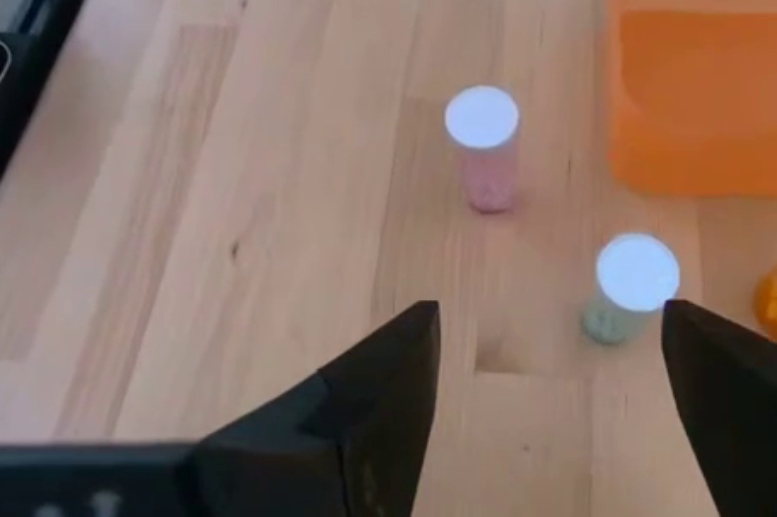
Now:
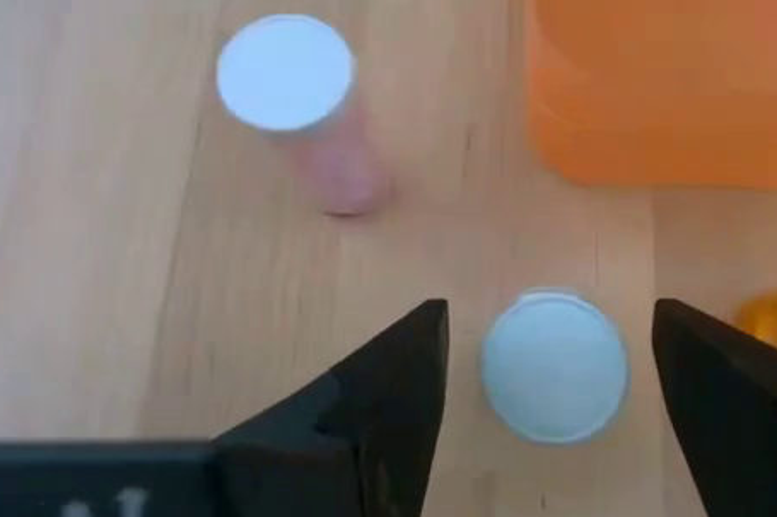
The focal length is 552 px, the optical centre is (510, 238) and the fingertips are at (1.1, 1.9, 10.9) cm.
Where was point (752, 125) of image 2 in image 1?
[762, 150]
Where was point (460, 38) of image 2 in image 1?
[562, 99]
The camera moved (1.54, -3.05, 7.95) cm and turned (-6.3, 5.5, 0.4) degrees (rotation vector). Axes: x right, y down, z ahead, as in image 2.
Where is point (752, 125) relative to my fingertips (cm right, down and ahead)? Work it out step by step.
Match in image 1: (762, 150)
Lens distortion: small
Without the rotation = (762, 150) rotated by (6.3, -5.5, -0.4) degrees = (705, 89)
Shift in x = 705 - 752 = -47 px
Pixels from centre = 705 - 510 = 195 px
Depth = (focal length * move right - pixels from centre * move ahead) / shift = (552 * 1.54 - 195 * 7.95) / (-47) = (850.08 - 1550.25) / (-47) = -700.17 / (-47) = 14.9 cm
Right of the camera = (x - centre x) * depth / focal length = (752 - 510) * 14.9 / 552 = 6.5 cm
Down from the camera = (y - centre y) * depth / focal length = (125 - 238) * 14.9 / 552 = -3.1 cm
From the fingertips = (right, down, depth) - fingertips = (6.5, -3.1, 14.9) - (1.1, 1.9, 10.9) = (5.4, -5.0, 4.0) cm
Between the fingers? no
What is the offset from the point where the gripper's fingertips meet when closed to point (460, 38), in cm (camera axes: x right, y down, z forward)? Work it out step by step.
Match in image 1: (562, 99)
Lens distortion: small
Without the rotation = (562, 99) rotated by (6.3, -5.5, -0.4) degrees = (508, 33)
Shift in x = 508 - 460 = 48 px
Pixels from centre = 508 - 510 = -2 px
Depth = (focal length * move right - pixels from centre * move ahead) / shift = (552 * 1.54 - (-2) * 7.95) / 48 = (850.08 - (-15.9)) / 48 = 865.98 / 48 = 18.0 cm
Right of the camera = (x - centre x) * depth / focal length = (460 - 510) * 18.0 / 552 = -1.6 cm
Down from the camera = (y - centre y) * depth / focal length = (38 - 238) * 18.0 / 552 = -6.5 cm
From the fingertips = (right, down, depth) - fingertips = (-1.6, -6.5, 18.0) - (1.1, 1.9, 10.9) = (-2.7, -8.4, 7.1) cm
Between the fingers? no
